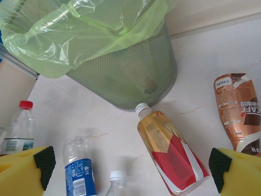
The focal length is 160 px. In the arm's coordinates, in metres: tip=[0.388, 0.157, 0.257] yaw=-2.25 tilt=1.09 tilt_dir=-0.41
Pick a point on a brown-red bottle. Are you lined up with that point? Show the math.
Brown-red bottle: at (237, 110)
Spot straight below the gripper: (186, 180)
Error right in the picture ~ 0.093 m
Error up in the picture ~ 0.095 m
Picture right, in the arm's axes = (cos(yaw), sin(yaw)) = (cos(-2.25), sin(-2.25)) = (-0.628, -0.778)
Picture up, in the arm's axes = (-sin(yaw), cos(yaw)) = (0.778, -0.628)
Move = error right * picture right + error up * picture up = 0.093 * (-0.628, -0.778) + 0.095 * (0.778, -0.628) = (0.016, -0.132) m
New position = tip + move = (0.388, 0.157) + (0.016, -0.132) = (0.404, 0.025) m
Distance to move = sqrt(0.016**2 + (-0.132)**2) = 0.133 m
Lined up (within 0.02 m)? 0.133 >= 0.02, so no
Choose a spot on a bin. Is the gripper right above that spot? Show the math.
Bin: at (130, 77)
Spot straight below the gripper: (186, 180)
Error right in the picture ~ -0.058 m
Error up in the picture ~ 0.159 m
Picture right, in the arm's axes = (cos(yaw), sin(yaw)) = (cos(-2.25), sin(-2.25)) = (-0.628, -0.778)
Picture up, in the arm's axes = (-sin(yaw), cos(yaw)) = (0.778, -0.628)
Move = error right * picture right + error up * picture up = -0.058 * (-0.628, -0.778) + 0.159 * (0.778, -0.628) = (0.160, -0.055) m
New position = tip + move = (0.388, 0.157) + (0.160, -0.055) = (0.548, 0.102) m
Distance to move = sqrt(0.160**2 + (-0.055)**2) = 0.169 m
Lined up (within 0.02 m)? 0.169 >= 0.02, so no
